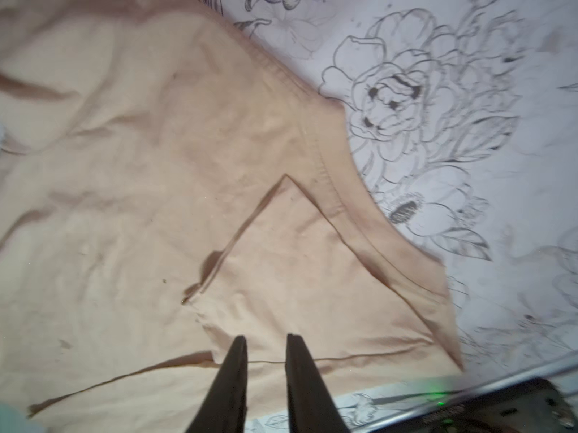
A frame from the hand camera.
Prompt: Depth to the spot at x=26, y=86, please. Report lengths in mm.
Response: 196 mm, roughly.

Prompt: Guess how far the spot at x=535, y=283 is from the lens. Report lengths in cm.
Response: About 22.3 cm.

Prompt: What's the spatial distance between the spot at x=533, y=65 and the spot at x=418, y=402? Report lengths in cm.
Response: Estimated: 30.7 cm.

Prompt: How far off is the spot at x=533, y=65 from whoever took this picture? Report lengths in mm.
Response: Roughly 170 mm from the viewpoint.

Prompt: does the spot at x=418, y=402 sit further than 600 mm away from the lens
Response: no

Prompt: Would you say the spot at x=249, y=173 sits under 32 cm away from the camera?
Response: yes

